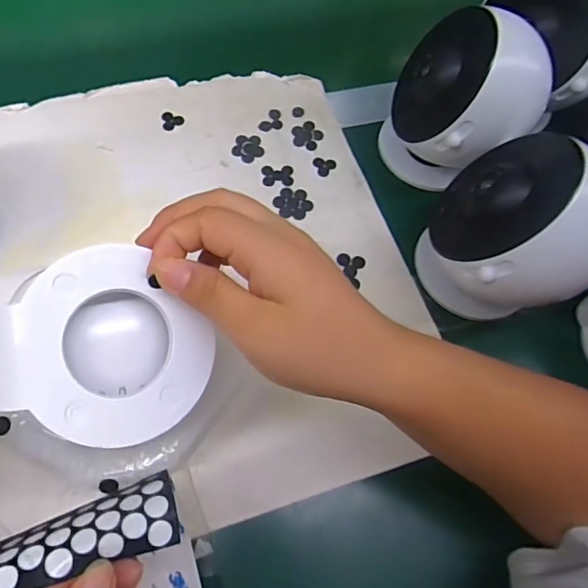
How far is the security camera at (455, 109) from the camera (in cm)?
37.9
